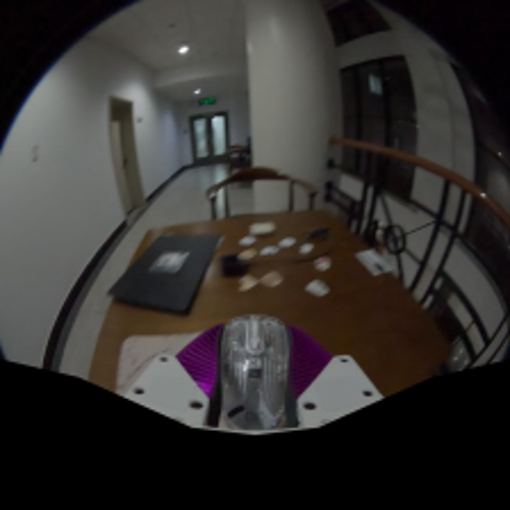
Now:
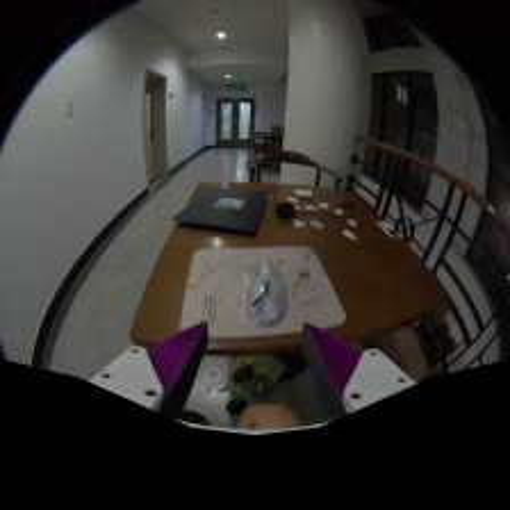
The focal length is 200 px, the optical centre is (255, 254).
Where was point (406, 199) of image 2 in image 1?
[392, 193]
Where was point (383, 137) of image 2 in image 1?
[361, 133]
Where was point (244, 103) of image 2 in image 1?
[217, 117]
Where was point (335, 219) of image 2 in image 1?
[300, 264]
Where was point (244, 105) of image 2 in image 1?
[217, 119]
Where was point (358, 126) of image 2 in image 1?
[331, 126]
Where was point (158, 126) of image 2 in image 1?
[129, 154]
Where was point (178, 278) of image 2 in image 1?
[111, 376]
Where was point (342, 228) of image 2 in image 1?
[308, 279]
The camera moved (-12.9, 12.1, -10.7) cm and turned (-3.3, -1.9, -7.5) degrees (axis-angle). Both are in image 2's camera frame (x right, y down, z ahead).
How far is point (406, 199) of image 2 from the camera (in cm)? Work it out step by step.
Match in image 1: (392, 193)
Lens distortion: too large to triangulate
Depth by eye ≈ 360.5 cm
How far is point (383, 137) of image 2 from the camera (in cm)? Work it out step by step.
Match in image 1: (361, 133)
Lens distortion: too large to triangulate
Depth by eye ≈ 393.4 cm
